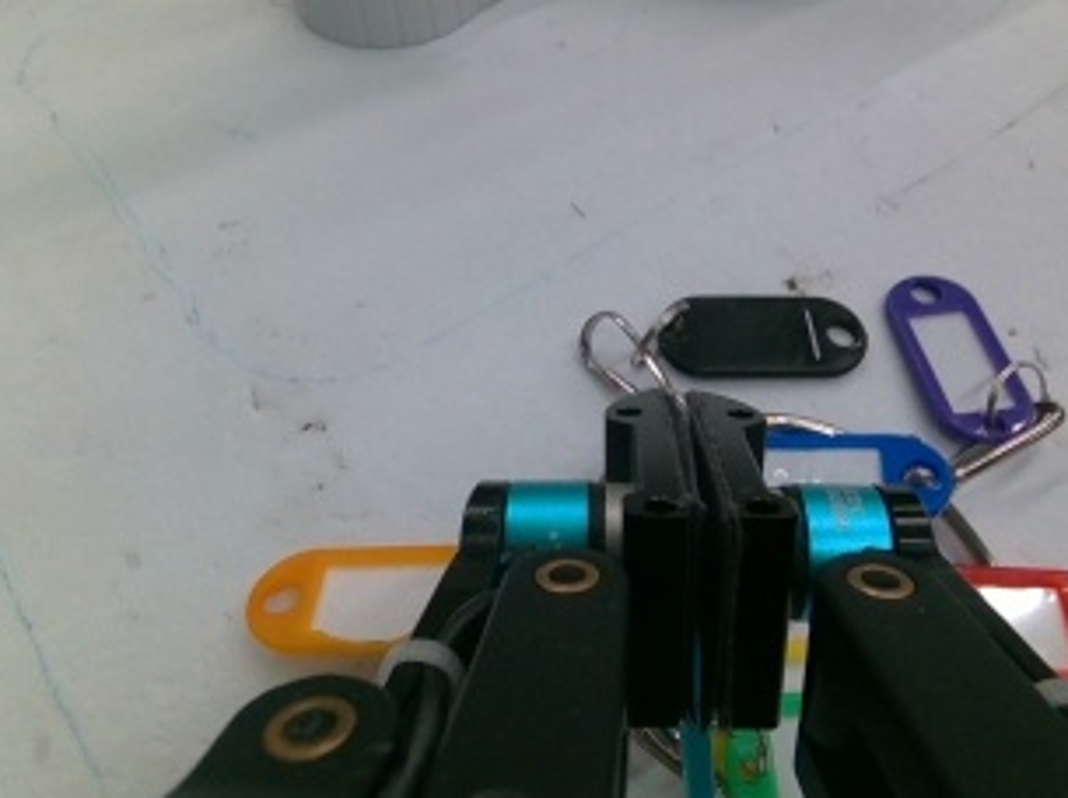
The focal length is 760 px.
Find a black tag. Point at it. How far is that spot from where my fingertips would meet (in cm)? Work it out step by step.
Where the fingertips would meet: at (670, 470), depth ≈ 11.4 cm
Black tag: at (733, 337), depth ≈ 17.3 cm
Ahead = object depth − fingertip depth = 17.3 − 11.4 = 5.9 cm
Right of the fingertips ≈ 1.9 cm
Down from the fingertips ≈ -2.6 cm
Distance = √(ahead² + right² + down²) = √(5.9² + 1.9² + (-2.6)²) = 6.7 cm
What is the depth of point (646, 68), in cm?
22.7
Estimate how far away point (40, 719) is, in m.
0.130
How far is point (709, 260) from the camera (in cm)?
18.8
